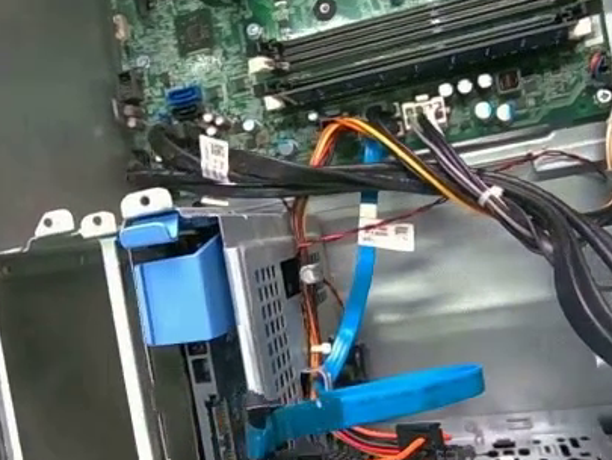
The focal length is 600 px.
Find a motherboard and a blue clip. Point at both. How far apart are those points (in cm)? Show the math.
Motherboard: at (281, 5), depth ≈ 31.3 cm
Blue clip: at (402, 395), depth ≈ 15.4 cm
Offset across the image ≈ 16.7 cm
Depth offset = 31.3 - 15.4 = 15.9 cm
Straight-line distance = √(offset across the image² + depth offset²) = √(16.7² + 15.9²) = 23.1 cm
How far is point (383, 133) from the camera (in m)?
0.255
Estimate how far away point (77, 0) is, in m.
0.308
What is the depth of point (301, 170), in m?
0.245
